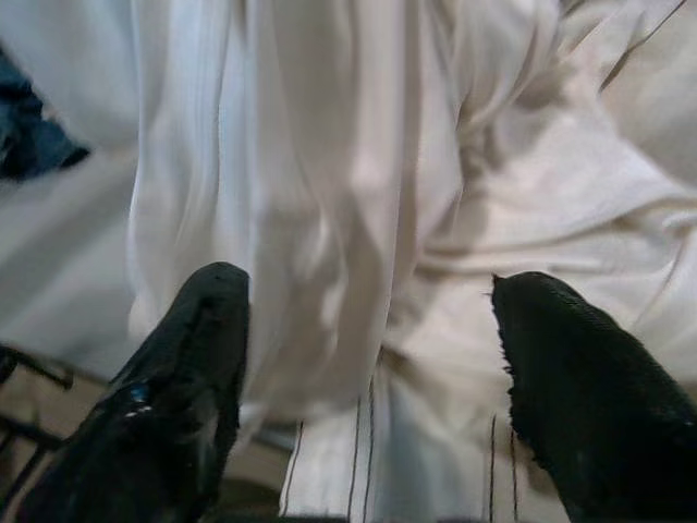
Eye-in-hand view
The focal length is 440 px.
How far apart are the point at column 387, row 276 and the point at column 286, row 415 in real space, point to point (cm)?
Answer:
6.2
If I'm looking through this camera, how far away is the point at column 608, row 35 (cm)?
Answer:
18.9
Is it the case that the point at column 474, row 232 is closer to the camera than the point at column 387, row 276?
Answer:
No
distance camera the point at column 512, row 195
[cm]
Answer:
16.4
